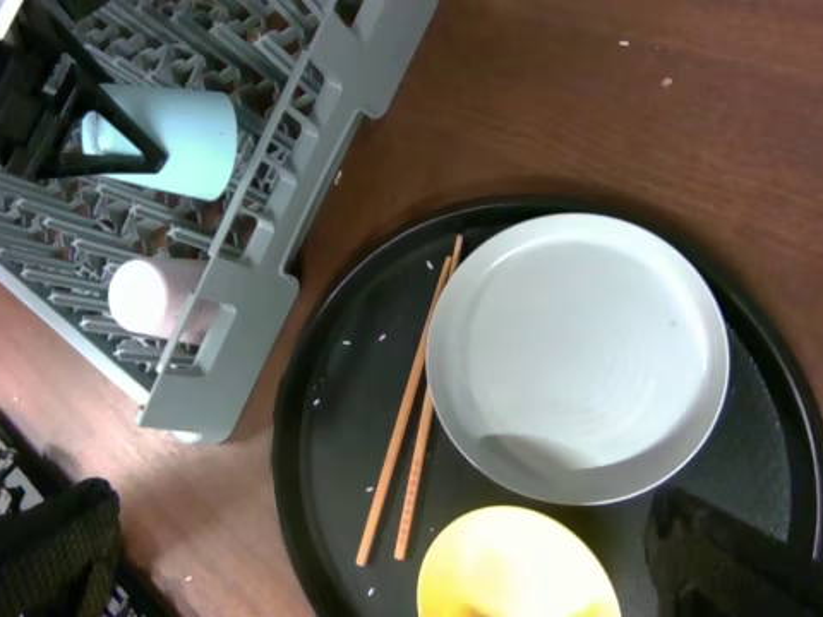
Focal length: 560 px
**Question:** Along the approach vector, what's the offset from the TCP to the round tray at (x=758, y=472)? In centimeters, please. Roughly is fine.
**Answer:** Approx. 18cm.

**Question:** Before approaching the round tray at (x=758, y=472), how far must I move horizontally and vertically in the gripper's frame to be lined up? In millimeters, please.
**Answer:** Right by 216mm, down by 146mm.

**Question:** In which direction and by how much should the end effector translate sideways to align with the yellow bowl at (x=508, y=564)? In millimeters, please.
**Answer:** Right by 84mm.

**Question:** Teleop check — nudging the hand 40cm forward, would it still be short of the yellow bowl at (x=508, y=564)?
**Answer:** No.

